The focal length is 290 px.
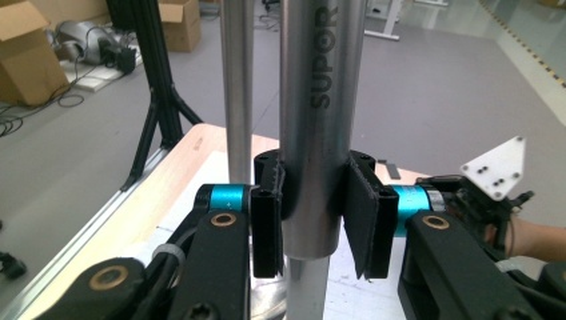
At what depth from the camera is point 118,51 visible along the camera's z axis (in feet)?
6.409

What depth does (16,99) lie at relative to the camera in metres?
1.641

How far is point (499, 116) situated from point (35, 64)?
118.46 inches

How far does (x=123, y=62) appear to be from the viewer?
77.92 inches

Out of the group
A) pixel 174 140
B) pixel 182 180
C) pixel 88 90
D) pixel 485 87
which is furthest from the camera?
pixel 485 87

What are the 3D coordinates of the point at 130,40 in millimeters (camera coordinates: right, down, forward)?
(-1307, -1021, 2457)

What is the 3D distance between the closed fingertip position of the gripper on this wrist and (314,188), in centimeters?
2.7

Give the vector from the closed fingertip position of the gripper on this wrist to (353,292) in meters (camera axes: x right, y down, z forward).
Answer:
(0.086, 0.175, 0.283)

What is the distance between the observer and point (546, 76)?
8.881 ft

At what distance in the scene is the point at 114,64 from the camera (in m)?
2.016

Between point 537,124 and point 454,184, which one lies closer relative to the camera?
point 454,184

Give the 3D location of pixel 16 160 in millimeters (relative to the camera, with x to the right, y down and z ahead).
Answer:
(-1271, 3, 1372)

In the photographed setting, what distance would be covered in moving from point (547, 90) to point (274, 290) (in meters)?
3.216

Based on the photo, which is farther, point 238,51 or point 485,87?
point 485,87

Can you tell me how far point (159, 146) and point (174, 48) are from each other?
1234 mm

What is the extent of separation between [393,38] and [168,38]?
2.291 meters

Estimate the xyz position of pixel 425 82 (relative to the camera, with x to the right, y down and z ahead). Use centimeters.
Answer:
(118.9, -65.5, 241.5)

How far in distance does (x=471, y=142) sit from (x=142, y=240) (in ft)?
6.496

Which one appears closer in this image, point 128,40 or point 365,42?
point 128,40

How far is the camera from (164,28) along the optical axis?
2.266m

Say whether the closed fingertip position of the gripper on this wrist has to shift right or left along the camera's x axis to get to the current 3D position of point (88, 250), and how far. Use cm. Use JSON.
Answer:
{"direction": "left", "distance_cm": 30.0}

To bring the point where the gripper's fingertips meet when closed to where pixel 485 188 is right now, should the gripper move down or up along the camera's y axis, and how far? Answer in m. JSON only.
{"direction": "down", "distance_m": 0.026}

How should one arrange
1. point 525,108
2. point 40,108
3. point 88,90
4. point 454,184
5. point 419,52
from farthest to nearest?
point 419,52 > point 525,108 > point 88,90 > point 40,108 > point 454,184

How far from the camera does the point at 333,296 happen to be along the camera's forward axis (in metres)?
0.390

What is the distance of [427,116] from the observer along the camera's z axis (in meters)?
1.997

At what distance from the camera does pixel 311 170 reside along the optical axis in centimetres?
8.4

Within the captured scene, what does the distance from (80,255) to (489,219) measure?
56.0 cm
